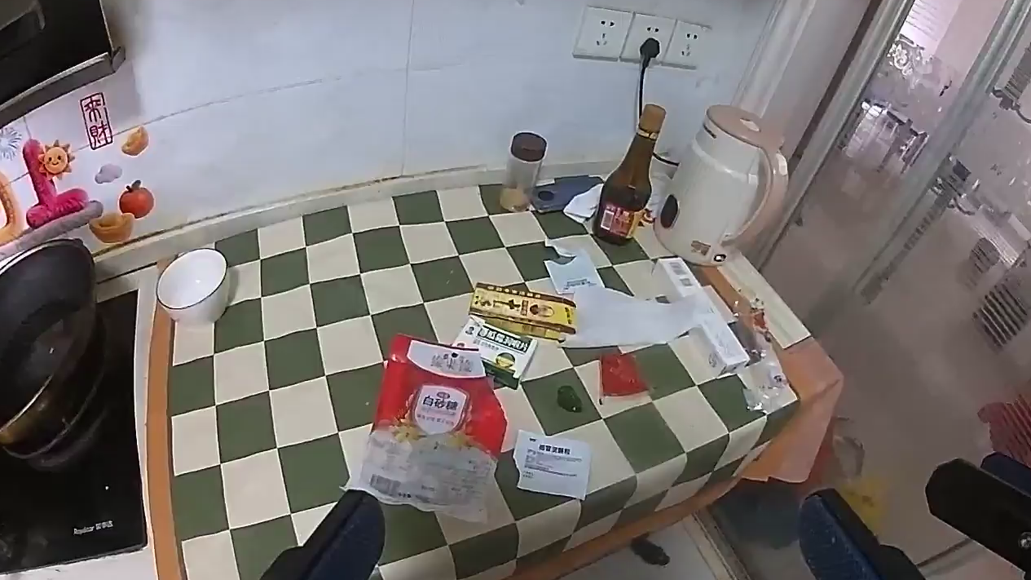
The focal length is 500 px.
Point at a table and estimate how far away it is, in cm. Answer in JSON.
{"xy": [294, 511], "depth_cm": 42.0}
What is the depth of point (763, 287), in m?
0.838
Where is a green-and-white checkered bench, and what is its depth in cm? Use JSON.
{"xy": [278, 315], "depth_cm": 55.2}
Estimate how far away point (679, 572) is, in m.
1.264
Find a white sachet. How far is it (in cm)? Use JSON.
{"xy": [555, 463], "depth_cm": 53.7}
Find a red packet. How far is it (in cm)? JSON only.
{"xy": [622, 376], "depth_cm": 63.5}
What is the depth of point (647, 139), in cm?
68.5
